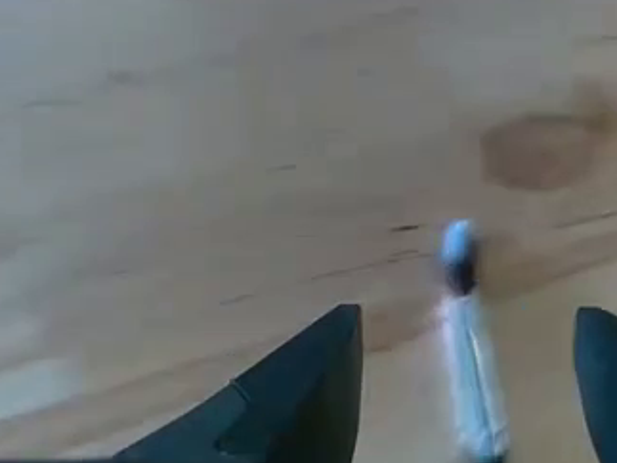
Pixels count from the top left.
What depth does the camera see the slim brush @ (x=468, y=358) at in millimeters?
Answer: approx. 134 mm
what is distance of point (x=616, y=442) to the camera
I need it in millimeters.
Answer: approx. 82 mm
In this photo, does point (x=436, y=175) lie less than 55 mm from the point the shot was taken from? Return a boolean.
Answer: false
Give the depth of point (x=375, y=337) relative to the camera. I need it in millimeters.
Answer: approx. 132 mm
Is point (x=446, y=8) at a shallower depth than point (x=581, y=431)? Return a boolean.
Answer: true
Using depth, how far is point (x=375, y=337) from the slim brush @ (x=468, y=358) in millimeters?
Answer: approx. 22 mm
